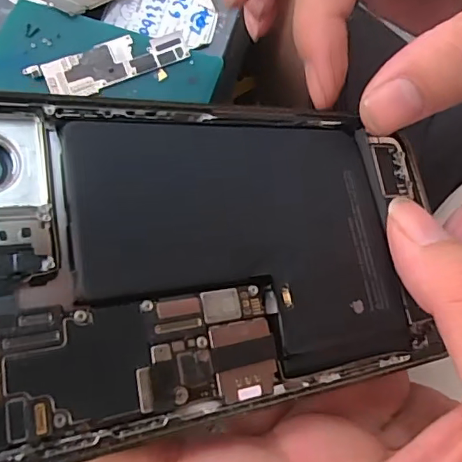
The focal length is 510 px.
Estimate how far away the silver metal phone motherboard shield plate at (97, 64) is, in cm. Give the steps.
Edge pixels: (28, 76), (181, 34)
Actual span: about 7.5 cm
Span in pixels = sqrt((181 - 28)^2 + (76 - 34)^2) = 159 px
Distance = focal length * actual span / span in pixels = 510 * 7.5 / 159 = 24.1 cm
